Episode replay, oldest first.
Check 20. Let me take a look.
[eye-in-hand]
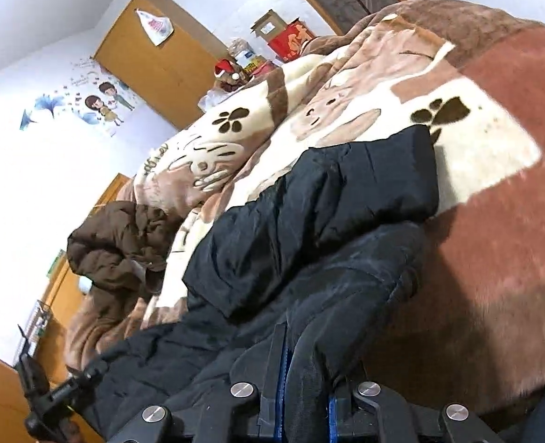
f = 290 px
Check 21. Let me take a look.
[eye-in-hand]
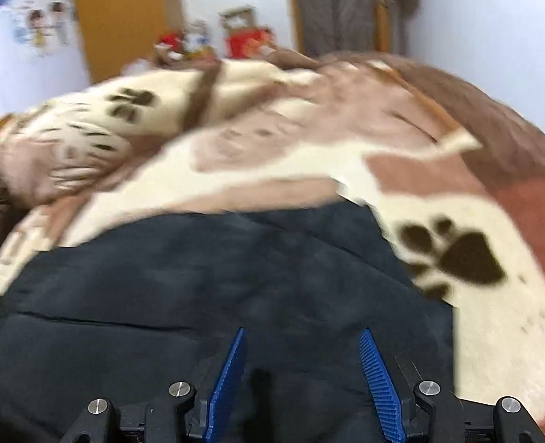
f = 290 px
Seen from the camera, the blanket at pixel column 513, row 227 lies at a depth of 23 centimeters.
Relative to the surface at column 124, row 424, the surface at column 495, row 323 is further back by 11 centimeters.
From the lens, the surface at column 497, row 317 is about 18 centimeters away.
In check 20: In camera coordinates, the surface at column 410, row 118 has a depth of 45 centimeters.
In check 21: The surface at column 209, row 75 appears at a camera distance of 69 centimeters.
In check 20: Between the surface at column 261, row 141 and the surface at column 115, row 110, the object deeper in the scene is the surface at column 115, row 110.
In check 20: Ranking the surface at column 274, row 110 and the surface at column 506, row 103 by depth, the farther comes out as the surface at column 274, row 110.
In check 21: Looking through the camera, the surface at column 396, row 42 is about 221 centimeters away.
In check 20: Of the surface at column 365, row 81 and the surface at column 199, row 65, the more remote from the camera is the surface at column 199, row 65.
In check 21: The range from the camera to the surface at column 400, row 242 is 27 centimeters.
